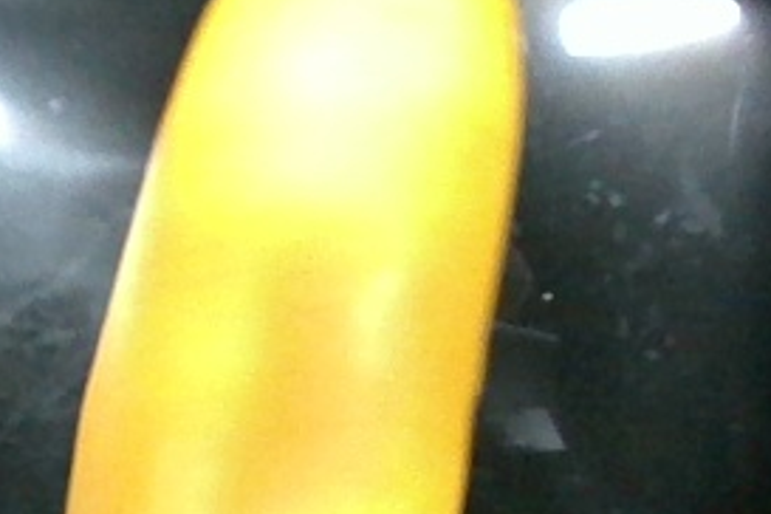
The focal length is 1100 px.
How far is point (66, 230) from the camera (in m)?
0.156
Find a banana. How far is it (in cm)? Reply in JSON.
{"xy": [275, 427], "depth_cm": 9.7}
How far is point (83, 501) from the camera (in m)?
0.106
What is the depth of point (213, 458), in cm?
9.7
